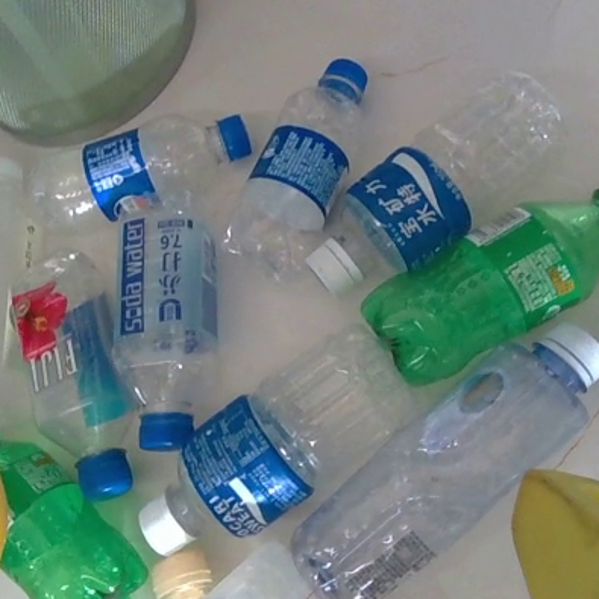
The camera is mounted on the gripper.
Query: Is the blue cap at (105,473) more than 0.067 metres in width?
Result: Nope.
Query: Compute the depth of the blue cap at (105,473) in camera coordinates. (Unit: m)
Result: 0.343
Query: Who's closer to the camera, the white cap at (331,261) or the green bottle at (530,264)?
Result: green bottle
